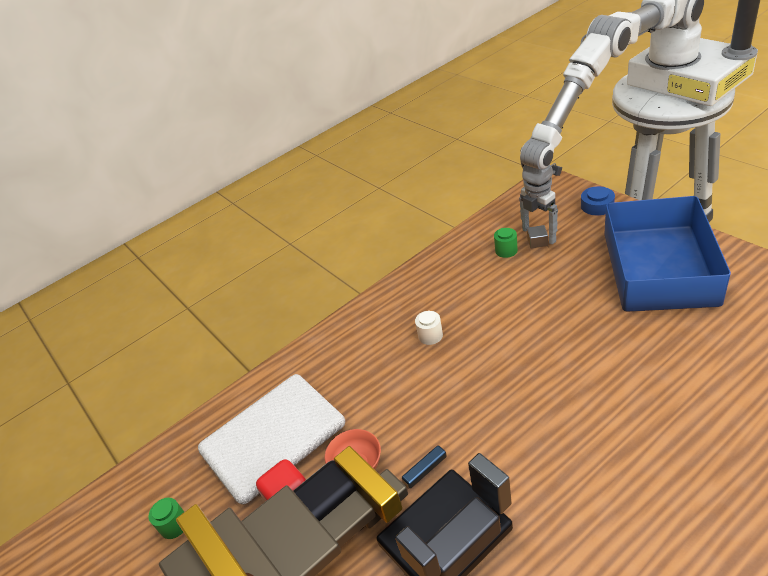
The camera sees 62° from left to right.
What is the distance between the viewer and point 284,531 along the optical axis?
1088 millimetres

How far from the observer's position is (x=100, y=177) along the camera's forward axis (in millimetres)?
3319

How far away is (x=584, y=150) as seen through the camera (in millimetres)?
3422

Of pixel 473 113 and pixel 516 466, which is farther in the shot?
pixel 473 113

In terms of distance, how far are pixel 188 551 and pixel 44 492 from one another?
168.5 cm

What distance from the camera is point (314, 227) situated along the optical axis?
131.72 inches

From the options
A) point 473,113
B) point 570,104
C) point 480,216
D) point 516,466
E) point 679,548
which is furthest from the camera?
point 473,113

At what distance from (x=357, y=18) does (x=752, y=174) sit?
2354 millimetres

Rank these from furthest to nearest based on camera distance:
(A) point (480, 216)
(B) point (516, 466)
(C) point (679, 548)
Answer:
1. (A) point (480, 216)
2. (B) point (516, 466)
3. (C) point (679, 548)

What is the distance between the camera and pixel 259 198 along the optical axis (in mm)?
3651

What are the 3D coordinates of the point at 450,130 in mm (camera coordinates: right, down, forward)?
(395, -936, 3828)

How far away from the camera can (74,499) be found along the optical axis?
4.585 feet

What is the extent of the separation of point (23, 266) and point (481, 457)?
9.759ft

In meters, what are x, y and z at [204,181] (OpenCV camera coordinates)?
(-1.034, -0.614, 3.712)

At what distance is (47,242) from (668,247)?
295.0 cm

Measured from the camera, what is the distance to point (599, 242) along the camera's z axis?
1.703 m

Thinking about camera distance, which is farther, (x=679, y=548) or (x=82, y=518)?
(x=82, y=518)

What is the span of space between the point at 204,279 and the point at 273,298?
43.5 centimetres

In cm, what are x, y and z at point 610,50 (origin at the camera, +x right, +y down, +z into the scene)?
(54.4, -57.1, 154.9)

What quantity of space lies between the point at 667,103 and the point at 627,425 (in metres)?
1.038

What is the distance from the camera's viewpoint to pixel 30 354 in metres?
3.003

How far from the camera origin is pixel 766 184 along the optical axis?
2.956 meters
